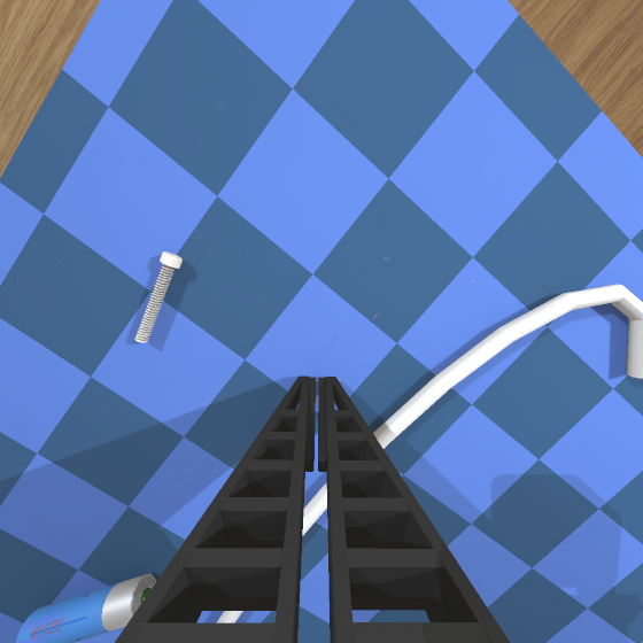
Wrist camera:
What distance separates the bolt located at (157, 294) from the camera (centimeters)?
9.0 cm.
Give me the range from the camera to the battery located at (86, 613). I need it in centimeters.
10.6 cm.
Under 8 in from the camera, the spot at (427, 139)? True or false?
True.
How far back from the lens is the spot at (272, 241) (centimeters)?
9.2 cm.
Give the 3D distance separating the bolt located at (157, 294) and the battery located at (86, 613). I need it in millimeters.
132 mm.
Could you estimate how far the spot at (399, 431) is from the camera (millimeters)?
101 mm.
